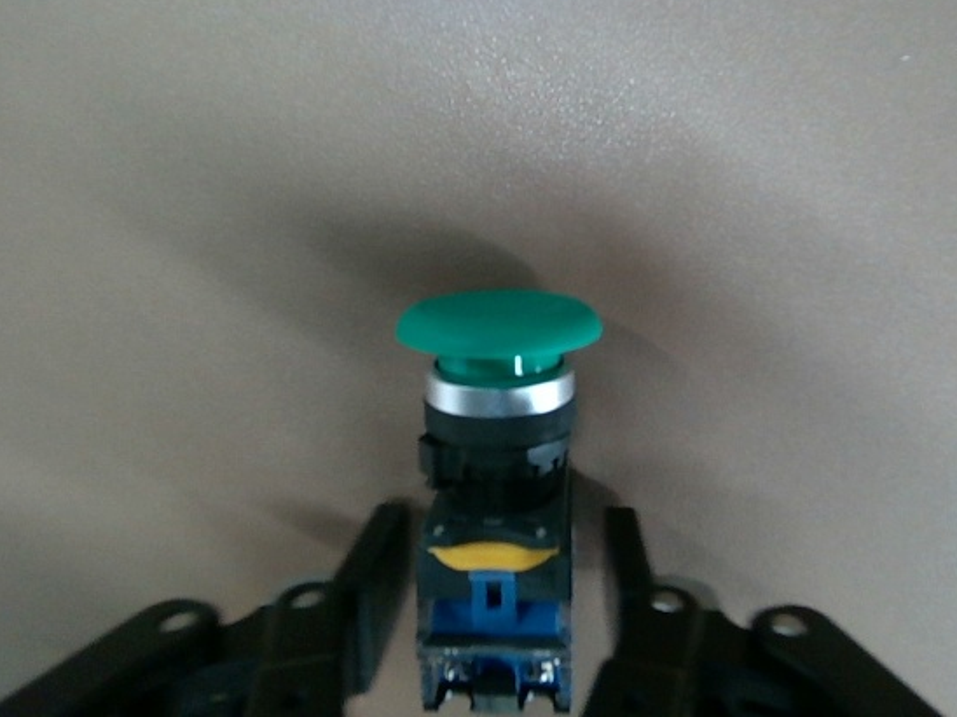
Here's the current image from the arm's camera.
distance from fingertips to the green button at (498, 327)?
Around 2.7 in, I'd say.
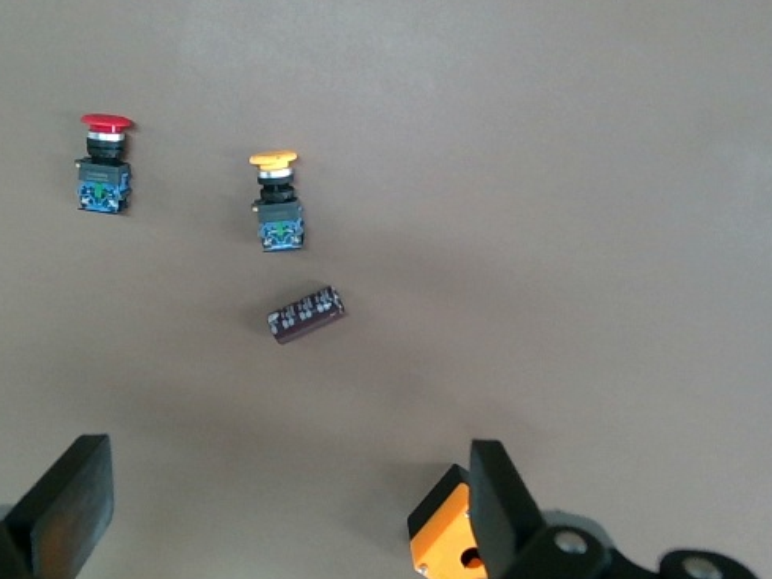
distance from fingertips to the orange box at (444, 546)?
Around 16.1 in, I'd say.
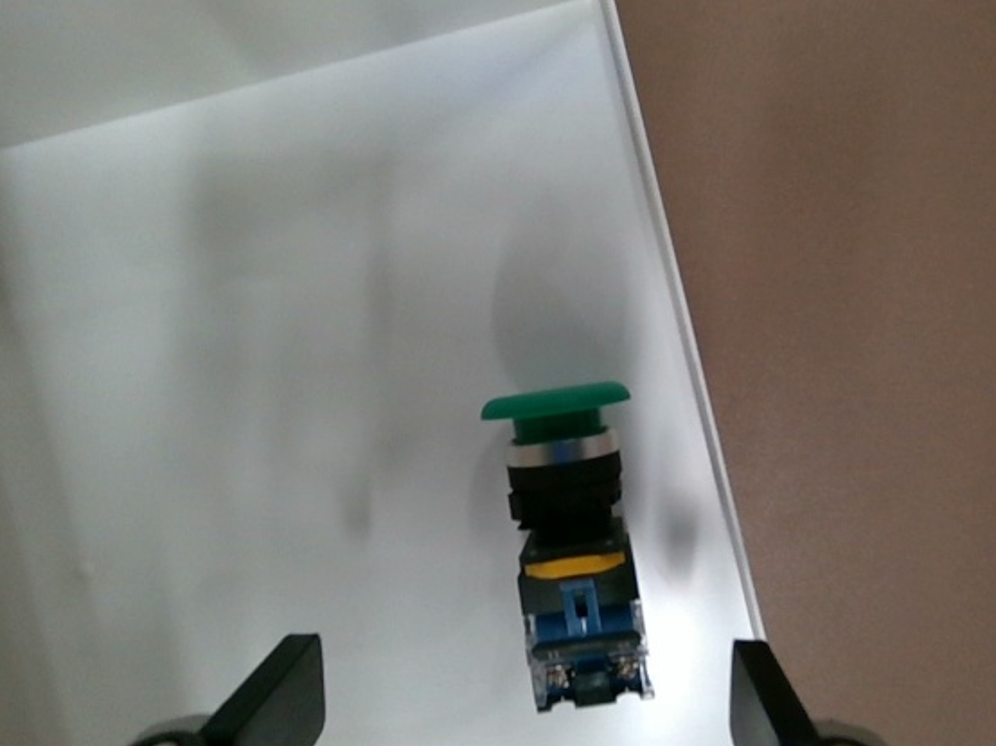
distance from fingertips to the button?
Around 1.1 in, I'd say.
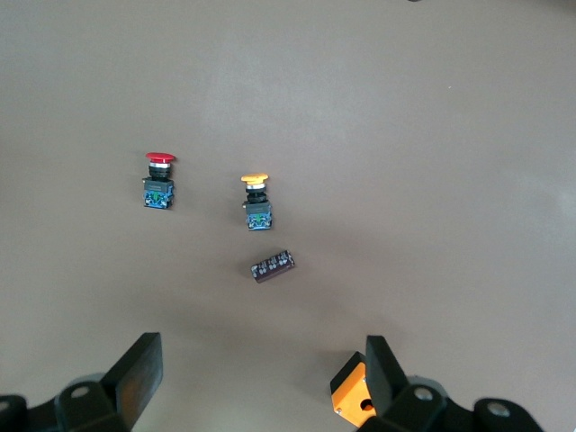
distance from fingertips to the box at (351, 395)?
Around 16.2 in, I'd say.
